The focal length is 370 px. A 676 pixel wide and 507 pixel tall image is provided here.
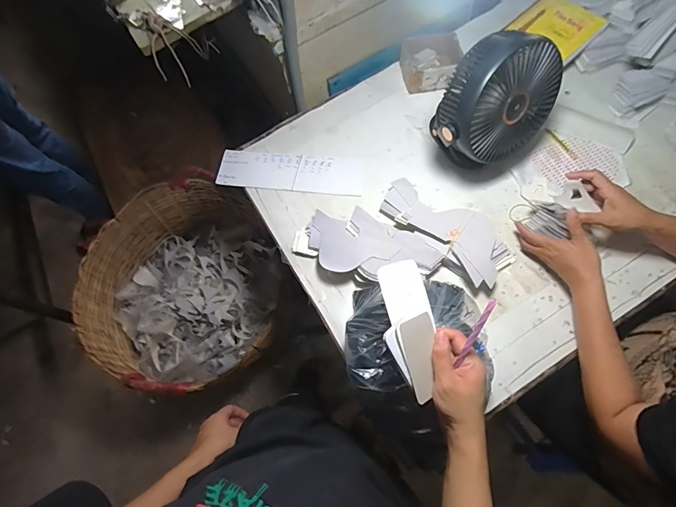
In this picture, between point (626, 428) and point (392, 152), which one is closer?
point (626, 428)

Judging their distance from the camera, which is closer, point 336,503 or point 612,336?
point 336,503

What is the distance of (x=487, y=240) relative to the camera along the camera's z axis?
640 mm

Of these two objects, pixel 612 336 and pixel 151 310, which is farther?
pixel 151 310

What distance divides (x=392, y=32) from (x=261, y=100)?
1.13 meters

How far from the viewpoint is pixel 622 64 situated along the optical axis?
790mm

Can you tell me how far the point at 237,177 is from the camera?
797mm

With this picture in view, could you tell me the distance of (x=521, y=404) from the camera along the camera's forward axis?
71.7 centimetres

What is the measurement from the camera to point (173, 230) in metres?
1.30

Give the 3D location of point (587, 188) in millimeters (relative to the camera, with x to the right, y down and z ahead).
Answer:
(410, -107, 605)

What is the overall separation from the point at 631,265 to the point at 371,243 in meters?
0.45

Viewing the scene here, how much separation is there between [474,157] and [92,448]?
5.907ft

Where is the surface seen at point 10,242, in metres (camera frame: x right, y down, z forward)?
(-1.281, -0.043, 1.438)

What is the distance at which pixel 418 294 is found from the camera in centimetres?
45.8

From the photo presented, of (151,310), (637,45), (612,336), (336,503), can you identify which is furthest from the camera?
(151,310)

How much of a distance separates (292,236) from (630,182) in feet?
2.14

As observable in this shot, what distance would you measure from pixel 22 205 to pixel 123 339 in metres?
0.70

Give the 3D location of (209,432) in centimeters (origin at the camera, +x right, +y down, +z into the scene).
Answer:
(-21.8, 30.4, 62.4)

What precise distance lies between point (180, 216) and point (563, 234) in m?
1.13

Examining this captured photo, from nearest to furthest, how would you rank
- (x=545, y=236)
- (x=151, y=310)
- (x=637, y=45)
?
(x=545, y=236)
(x=637, y=45)
(x=151, y=310)

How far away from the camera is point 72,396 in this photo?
152.9 cm

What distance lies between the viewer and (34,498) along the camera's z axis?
1.46 m

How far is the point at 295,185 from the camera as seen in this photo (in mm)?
771
